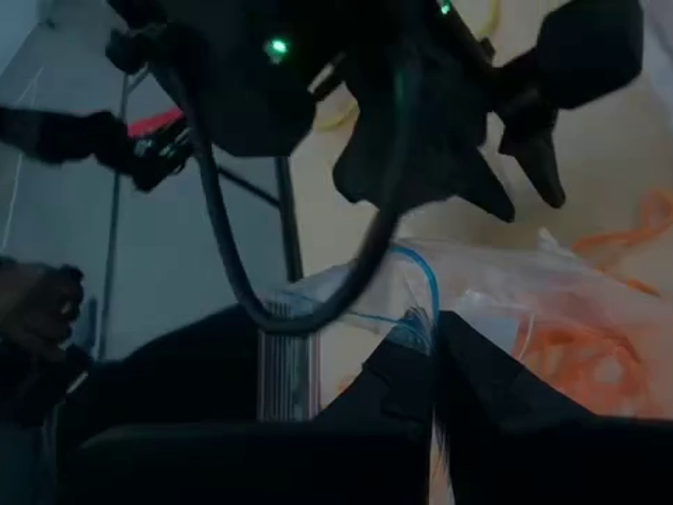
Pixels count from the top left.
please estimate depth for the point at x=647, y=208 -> 250 mm.
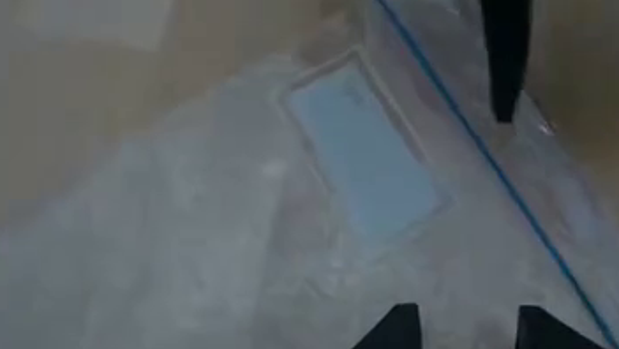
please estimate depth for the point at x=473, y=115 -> 144 mm.
